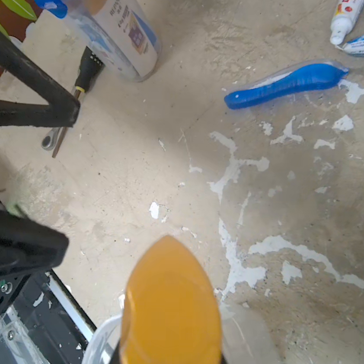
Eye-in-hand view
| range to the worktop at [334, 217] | 243mm. |
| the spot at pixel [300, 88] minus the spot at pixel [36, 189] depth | -120mm. |
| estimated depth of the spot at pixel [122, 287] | 299mm. |
